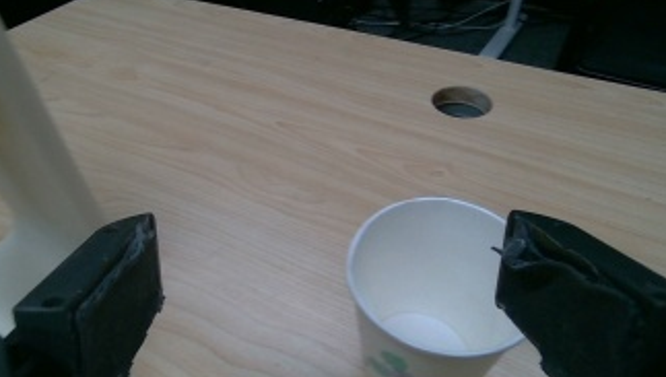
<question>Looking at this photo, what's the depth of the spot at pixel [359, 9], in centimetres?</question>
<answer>208.8 centimetres</answer>
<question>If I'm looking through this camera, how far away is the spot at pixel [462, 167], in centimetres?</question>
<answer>33.5 centimetres</answer>
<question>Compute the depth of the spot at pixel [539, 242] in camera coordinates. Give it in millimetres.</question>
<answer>87 millimetres</answer>
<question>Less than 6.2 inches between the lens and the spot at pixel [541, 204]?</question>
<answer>no</answer>
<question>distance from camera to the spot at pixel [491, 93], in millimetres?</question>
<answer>406 millimetres</answer>
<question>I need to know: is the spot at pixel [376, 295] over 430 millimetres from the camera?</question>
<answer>no</answer>
